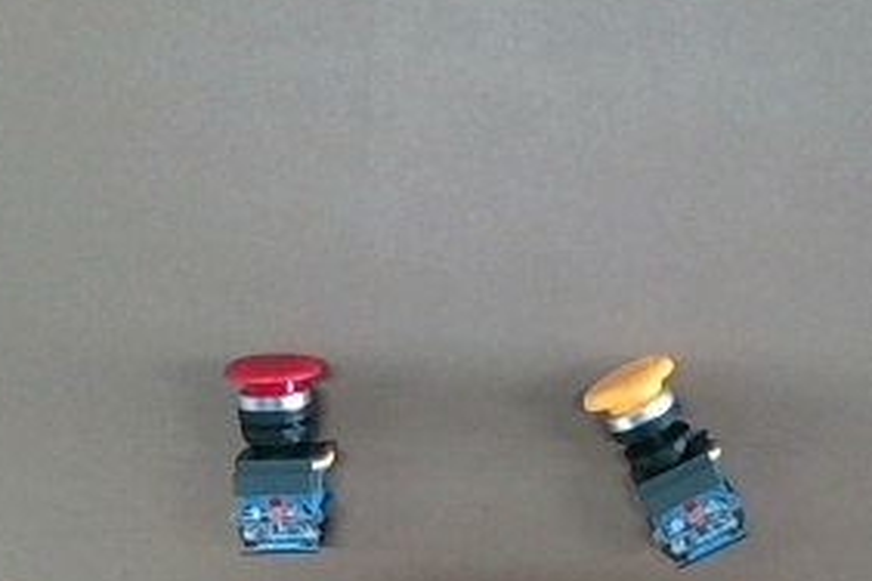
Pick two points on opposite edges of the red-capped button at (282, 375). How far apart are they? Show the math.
True size ≈ 3.8 cm
Edges: (224, 375), (320, 375)
Apparent size = 320 - 224 = 96 px
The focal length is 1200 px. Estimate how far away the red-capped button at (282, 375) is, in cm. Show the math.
Depth = focal length · true size / apparent size = 1200 · 3.8 / 96 = 47.5 cm
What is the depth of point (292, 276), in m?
0.487
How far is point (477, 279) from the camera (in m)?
0.485
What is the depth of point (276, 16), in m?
0.466
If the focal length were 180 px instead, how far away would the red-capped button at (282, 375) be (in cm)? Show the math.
Depth = focal length · true size / apparent size = 180 · 3.8 / 96 = 7.1 cm
